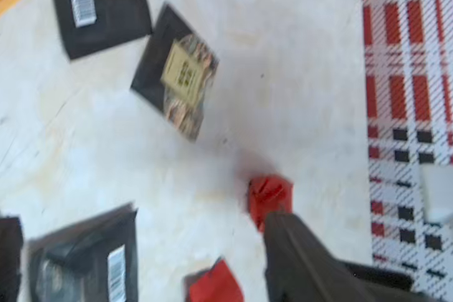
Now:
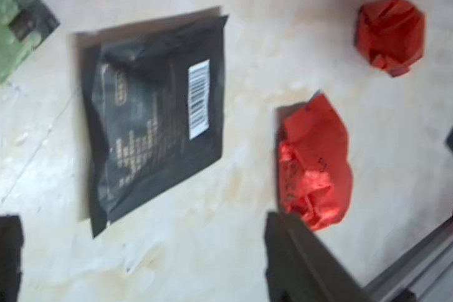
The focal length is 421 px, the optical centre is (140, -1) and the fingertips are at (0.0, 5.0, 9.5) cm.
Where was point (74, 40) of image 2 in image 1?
[25, 246]
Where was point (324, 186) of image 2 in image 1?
out of view
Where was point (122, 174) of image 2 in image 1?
out of view
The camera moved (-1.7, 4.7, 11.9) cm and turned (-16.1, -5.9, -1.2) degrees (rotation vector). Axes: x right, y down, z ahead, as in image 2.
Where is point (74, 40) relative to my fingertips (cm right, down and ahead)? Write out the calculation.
Match in image 1: (25, 246)
Lens distortion: small, but non-square pixels can throw off triangulation
Estimated depth ~ 17.4 cm
Right of the camera = (x - centre x) * depth / focal length = (74 - 140) * 17.4 / 421 = -2.7 cm
Down from the camera = (y - centre y) * depth / focal length = (40 - (-1)) * 17.4 / 421 = 1.7 cm
From the fingertips = (right, down, depth) - fingertips = (-2.7, 1.7, 17.4) - (0.0, 5.0, 9.5) = (-2.7, -3.3, 7.9) cm
Between the fingers? no
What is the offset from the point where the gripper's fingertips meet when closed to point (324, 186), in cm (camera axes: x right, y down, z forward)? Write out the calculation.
Match in image 1: out of view, so can't triangulate
Estimated depth ~ 26.4 cm
Right of the camera ~ 11.6 cm
Down from the camera ~ 11.0 cm
From the fingertips = (right, down, depth) - fingertips = (11.6, 11.0, 26.4) - (0.0, 5.0, 9.5) = (11.6, 6.0, 16.9) cm
Between the fingers? no
